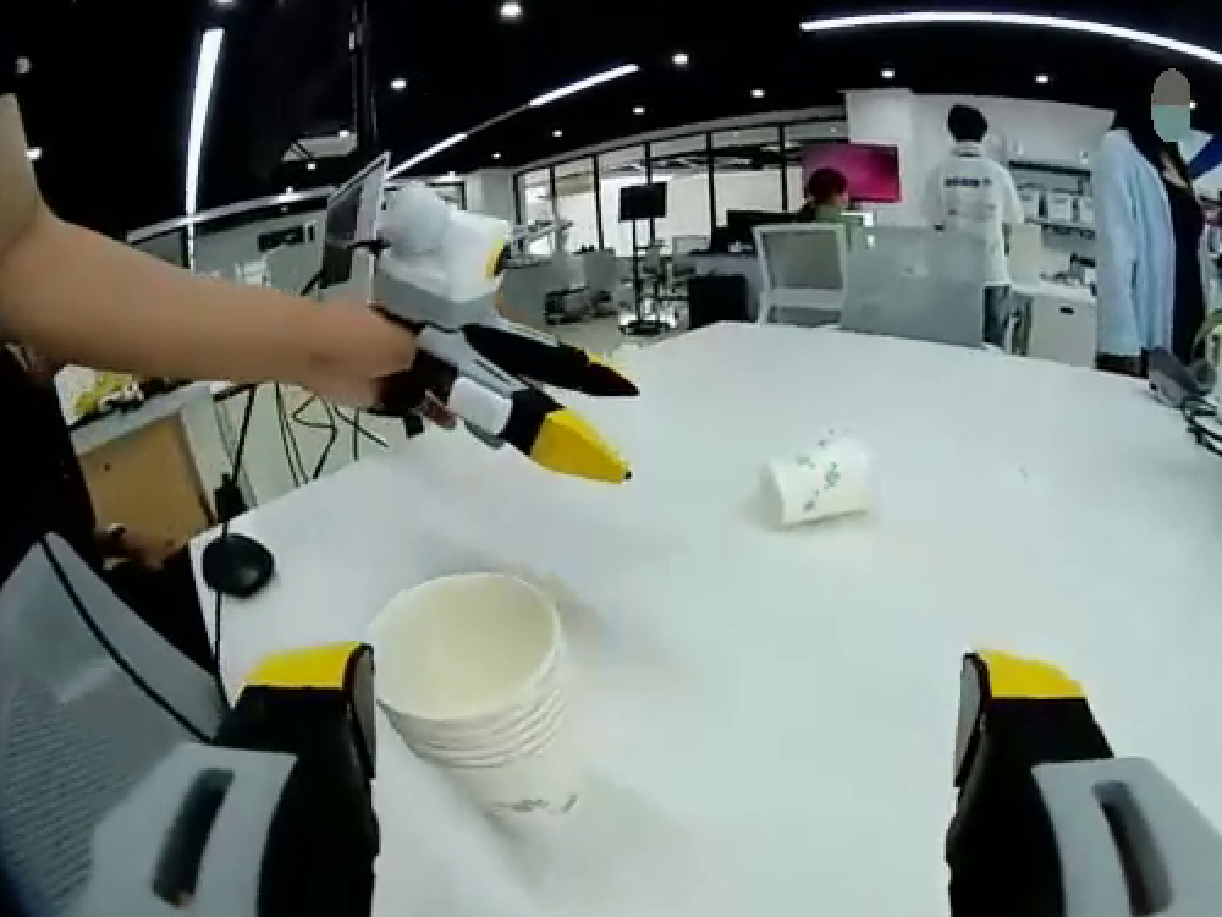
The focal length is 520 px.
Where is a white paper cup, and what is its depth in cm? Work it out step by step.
Location: (819, 482)
Opposite edges: (811, 448), (825, 517)
Apparent size = √((825 - 811)² + (517 - 448)²) = 70 px
Actual size ≈ 5.7 cm
Depth = focal length × actual size / apparent size = 520 × 5.7 / 70 = 42.3 cm
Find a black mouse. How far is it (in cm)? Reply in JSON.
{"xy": [238, 563], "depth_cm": 32.6}
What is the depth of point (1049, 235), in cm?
357.6
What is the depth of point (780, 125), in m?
4.992
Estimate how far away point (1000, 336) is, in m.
1.978
